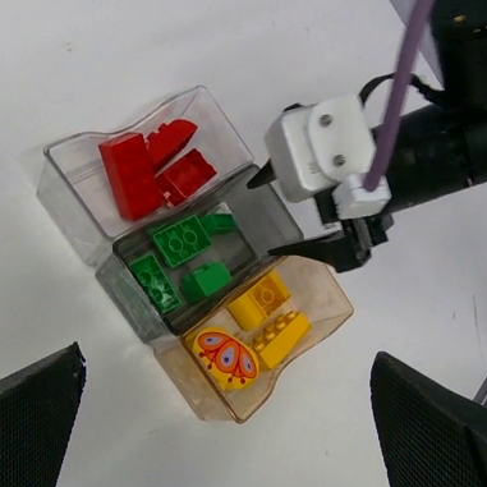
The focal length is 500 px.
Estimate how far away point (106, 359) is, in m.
0.39
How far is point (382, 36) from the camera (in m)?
0.71
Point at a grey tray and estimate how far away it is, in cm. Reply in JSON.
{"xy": [120, 297], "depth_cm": 39.0}
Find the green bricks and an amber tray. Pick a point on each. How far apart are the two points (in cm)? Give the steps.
Green bricks: at (182, 239), depth ≈ 43.1 cm
Amber tray: at (329, 316), depth ≈ 47.3 cm
Offset in the image plane ≈ 14.9 cm
Depth offset = 47.3 - 43.1 = 4.2 cm
Total distance = √(offset in the image plane² + depth offset²) = √(14.9² + 4.2²) = 15.5 cm
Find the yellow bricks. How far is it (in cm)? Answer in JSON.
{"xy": [265, 303], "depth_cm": 45.8}
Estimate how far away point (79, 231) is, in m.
0.37
